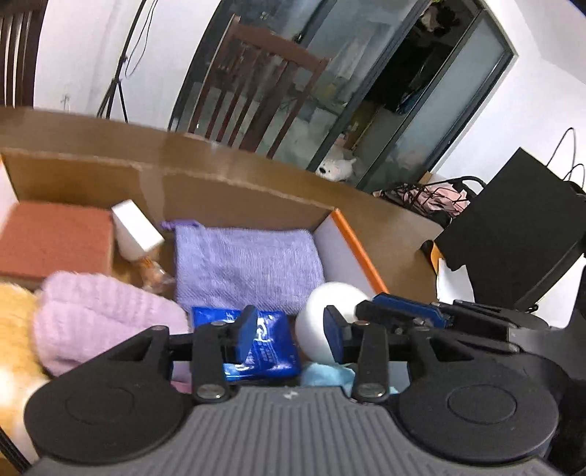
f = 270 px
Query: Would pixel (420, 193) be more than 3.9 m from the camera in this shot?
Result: no
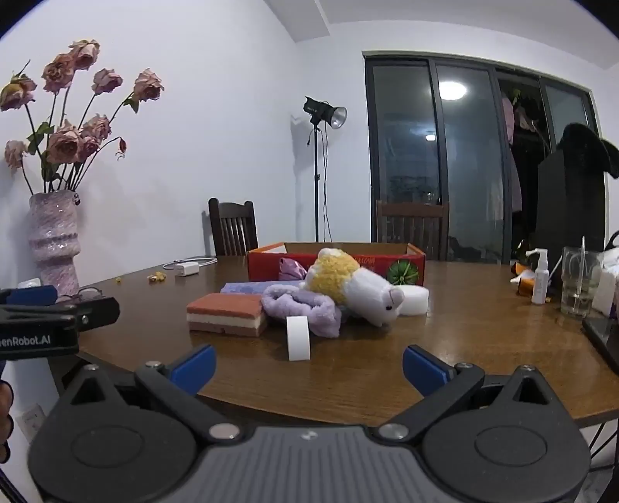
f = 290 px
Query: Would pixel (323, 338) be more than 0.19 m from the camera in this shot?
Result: yes
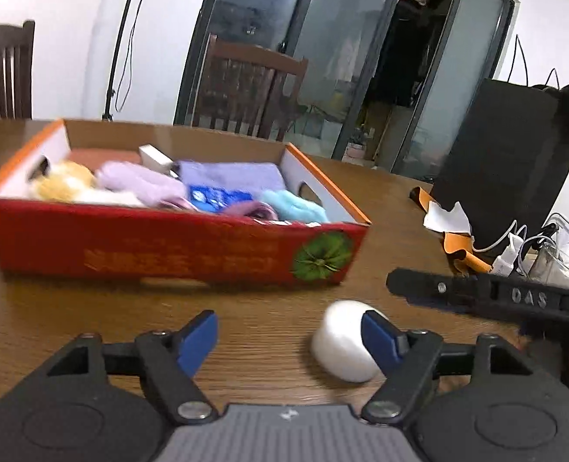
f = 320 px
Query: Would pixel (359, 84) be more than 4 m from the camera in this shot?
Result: no
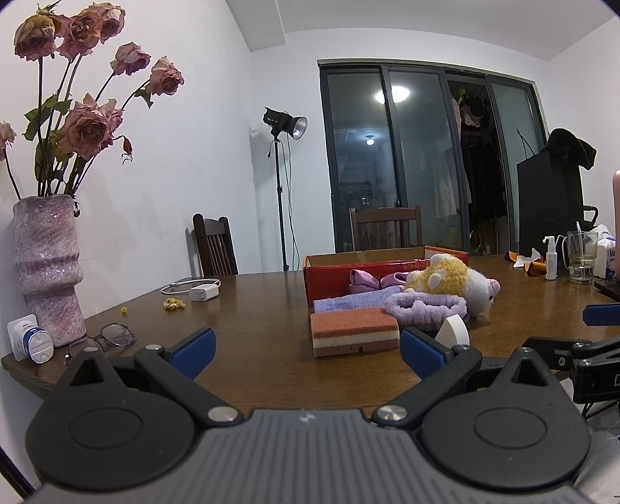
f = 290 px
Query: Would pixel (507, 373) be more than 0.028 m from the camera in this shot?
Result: yes
